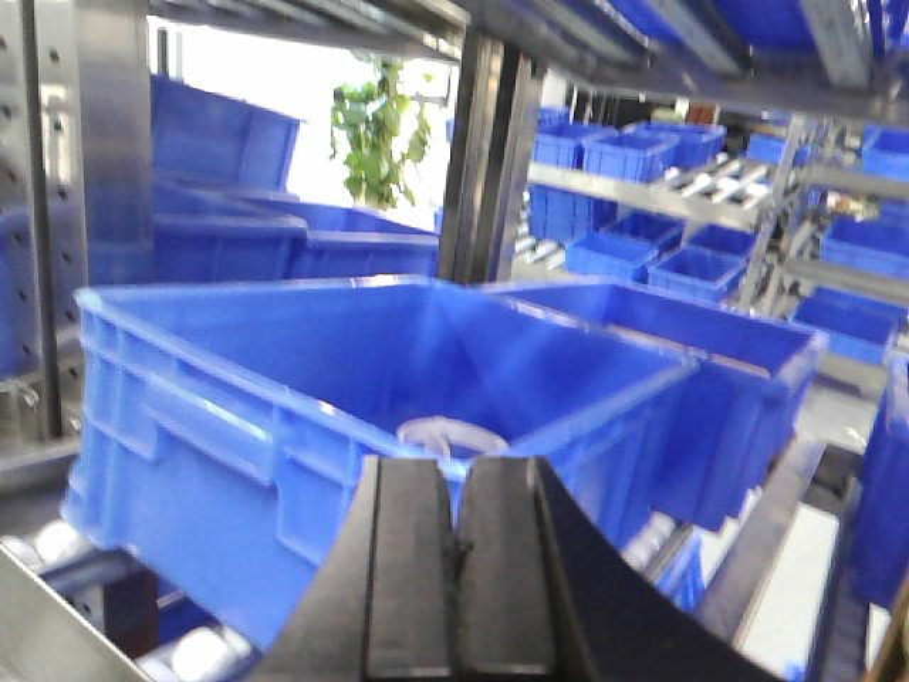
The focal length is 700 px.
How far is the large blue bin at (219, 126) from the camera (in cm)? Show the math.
Actual span ≈ 15.5 cm
Edges: (208, 180), (226, 97)
Apparent span = √((226 − 208)² + (180 − 97)²) = 85 px
Depth = focal length × actual span ÷ apparent span = 700 × 15.5 ÷ 85 = 127.6 cm
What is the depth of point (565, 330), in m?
0.71
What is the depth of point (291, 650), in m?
0.07
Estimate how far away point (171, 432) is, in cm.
43.1
